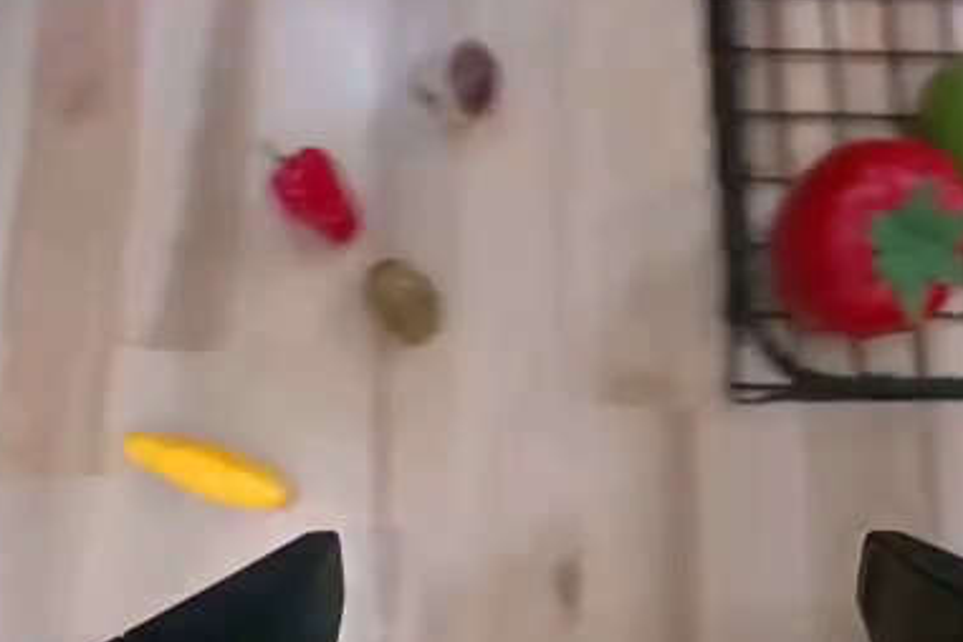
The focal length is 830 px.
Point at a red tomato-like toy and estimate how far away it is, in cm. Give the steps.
Pixel: (878, 223)
Edges: (877, 140), (877, 334)
Apparent size = 334 − 140 = 194 px
Actual size ≈ 6.3 cm
Distance = focal length × actual size / apparent size = 830 × 6.3 / 194 = 27.0 cm
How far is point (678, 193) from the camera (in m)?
0.329
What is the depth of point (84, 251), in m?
0.311
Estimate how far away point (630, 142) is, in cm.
33.1
